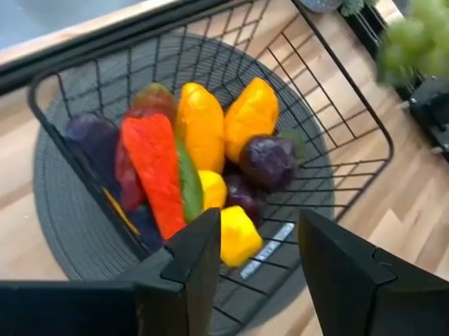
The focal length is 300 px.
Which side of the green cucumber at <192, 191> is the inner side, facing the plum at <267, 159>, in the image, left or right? right
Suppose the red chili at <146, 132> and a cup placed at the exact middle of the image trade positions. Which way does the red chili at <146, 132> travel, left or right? right
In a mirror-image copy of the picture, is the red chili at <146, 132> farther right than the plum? yes
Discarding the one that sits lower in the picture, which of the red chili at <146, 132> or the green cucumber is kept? the red chili
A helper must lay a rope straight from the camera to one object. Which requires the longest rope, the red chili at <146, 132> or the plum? the plum
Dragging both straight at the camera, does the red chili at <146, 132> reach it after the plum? no
